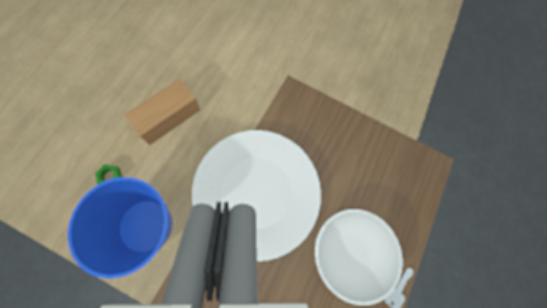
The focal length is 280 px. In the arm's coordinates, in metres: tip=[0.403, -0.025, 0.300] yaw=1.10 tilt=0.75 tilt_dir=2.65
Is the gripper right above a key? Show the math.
Key: pixel (398, 294)
Spot straight below the gripper: (237, 224)
Error right in the picture ≈ 0.188 m
Error up in the picture ≈ -0.077 m
Picture right, in the arm's axes = (cos(yaw), sin(yaw)) = (cos(1.10), sin(1.10)) = (0.454, 0.891)
Picture up, in the arm's axes = (-sin(yaw), cos(yaw)) = (-0.891, 0.454)
Move = error right * picture right + error up * picture up = 0.188 * (0.454, 0.891) + (-0.077) * (-0.891, 0.454) = (0.154, 0.133) m
New position = tip + move = (0.403, -0.025) + (0.154, 0.133) = (0.557, 0.108) m
Distance to move = sqrt(0.154^2 + 0.133^2) = 0.203 m
Lined up (within 0.02 m)? 0.203 >= 0.02, so no
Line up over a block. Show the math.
Block: pixel (163, 112)
Spot straight below the gripper: (237, 224)
Error right in the picture ≈ -0.094 m
Error up in the picture ≈ 0.132 m
Picture right, in the arm's axes = (cos(yaw), sin(yaw)) = (cos(1.10), sin(1.10)) = (0.454, 0.891)
Picture up, in the arm's axes = (-sin(yaw), cos(yaw)) = (-0.891, 0.454)
Move = error right * picture right + error up * picture up = -0.094 * (0.454, 0.891) + 0.132 * (-0.891, 0.454) = (-0.160, -0.024) m
New position = tip + move = (0.403, -0.025) + (-0.160, -0.024) = (0.243, -0.049) m
Distance to move = sqrt((-0.160)^2 + (-0.024)^2) = 0.162 m
Lined up to begin with (within 0.02 m)? 0.162 >= 0.02, so no
